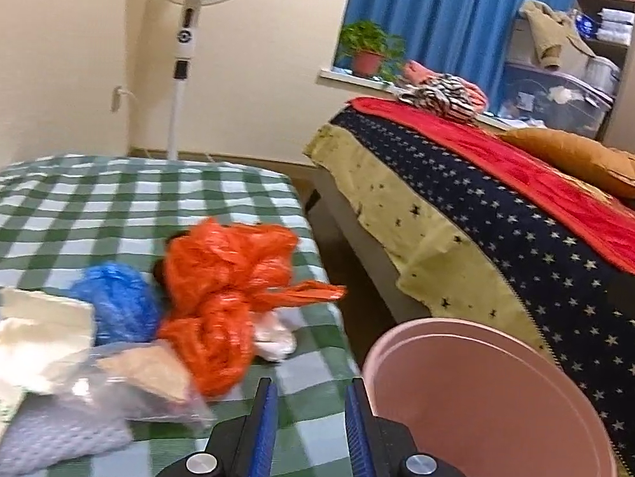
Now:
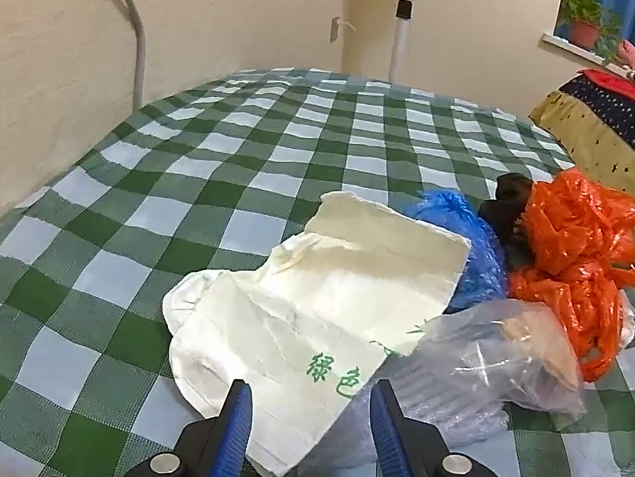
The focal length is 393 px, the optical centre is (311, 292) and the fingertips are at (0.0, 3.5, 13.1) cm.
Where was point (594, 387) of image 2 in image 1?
[237, 398]
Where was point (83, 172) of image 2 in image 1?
out of view
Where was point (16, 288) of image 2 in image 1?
out of view
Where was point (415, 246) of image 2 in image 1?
[62, 316]
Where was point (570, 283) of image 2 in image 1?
[205, 316]
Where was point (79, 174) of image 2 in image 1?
out of view
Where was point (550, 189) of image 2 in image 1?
[180, 243]
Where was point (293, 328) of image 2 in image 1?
out of view
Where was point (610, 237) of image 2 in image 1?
[245, 269]
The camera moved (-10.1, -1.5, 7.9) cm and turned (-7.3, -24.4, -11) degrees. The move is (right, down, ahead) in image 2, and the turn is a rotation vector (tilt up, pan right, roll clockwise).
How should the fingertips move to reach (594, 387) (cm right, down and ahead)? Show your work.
In image 1: (237, 398)
Lens distortion: too large to triangulate
Estimated depth ≈ 16.4 cm
Right of the camera ≈ 15.0 cm
Down from the camera ≈ 5.0 cm
From the fingertips = (right, down, depth) - fingertips = (15.0, 5.0, 16.4) - (0.0, 3.5, 13.1) = (15.0, 1.5, 3.3) cm
Is that point where the fingertips would close? no
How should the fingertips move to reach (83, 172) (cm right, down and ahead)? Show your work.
In image 1: out of view, so can't triangulate
Estimated depth ≈ 22.6 cm
Right of the camera ≈ -15.5 cm
Down from the camera ≈ -8.1 cm
From the fingertips = (right, down, depth) - fingertips = (-15.5, -8.1, 22.6) - (0.0, 3.5, 13.1) = (-15.5, -11.6, 9.5) cm
Is that point where the fingertips would close? no
